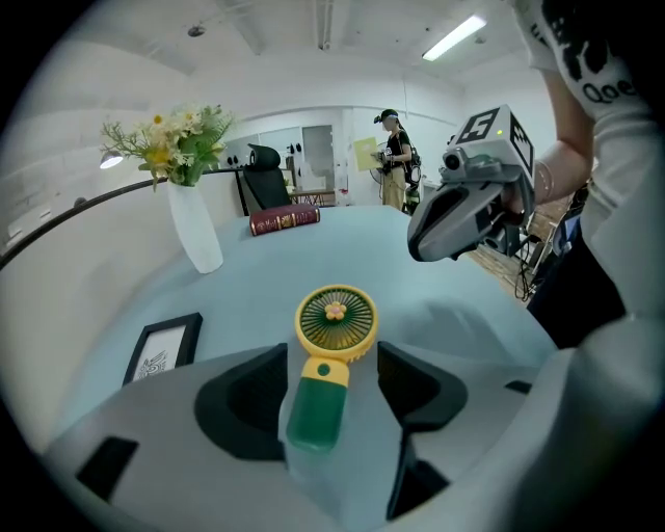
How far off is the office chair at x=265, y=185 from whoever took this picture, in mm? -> 891
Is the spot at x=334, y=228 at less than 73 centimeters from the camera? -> Yes.
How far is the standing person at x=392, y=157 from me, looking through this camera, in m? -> 1.321
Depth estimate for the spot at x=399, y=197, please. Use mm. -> 1601
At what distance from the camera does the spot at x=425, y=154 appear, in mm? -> 2542
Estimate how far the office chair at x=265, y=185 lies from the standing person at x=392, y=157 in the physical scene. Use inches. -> 49.2
